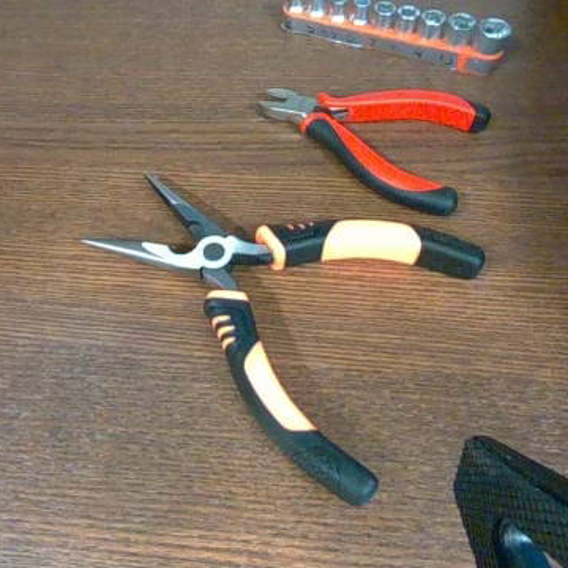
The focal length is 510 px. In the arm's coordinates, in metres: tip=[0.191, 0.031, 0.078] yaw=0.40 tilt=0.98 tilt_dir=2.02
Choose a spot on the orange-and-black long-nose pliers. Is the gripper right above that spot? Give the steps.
Orange-and-black long-nose pliers: pixel (300, 243)
Going straight down, the gripper lands at: (236, 519)
Offset right in the picture ~ 0.028 m
Offset up in the picture ~ 0.101 m
Picture right, in the arm's axes = (cos(yaw), sin(yaw)) = (cos(0.40), sin(0.40)) = (0.921, 0.389)
Picture up, in the arm's axes = (-sin(yaw), cos(yaw)) = (-0.389, 0.921)
Move = offset right * picture right + offset up * picture up = 0.028 * (0.921, 0.389) + 0.101 * (-0.389, 0.921) = (-0.014, 0.104) m
New position = tip + move = (0.191, 0.031) + (-0.014, 0.104) = (0.177, 0.135) m
Distance to move = sqrt((-0.014)**2 + 0.104**2) = 0.105 m
Lined up (within 0.02 m)? 0.105 >= 0.02, so no
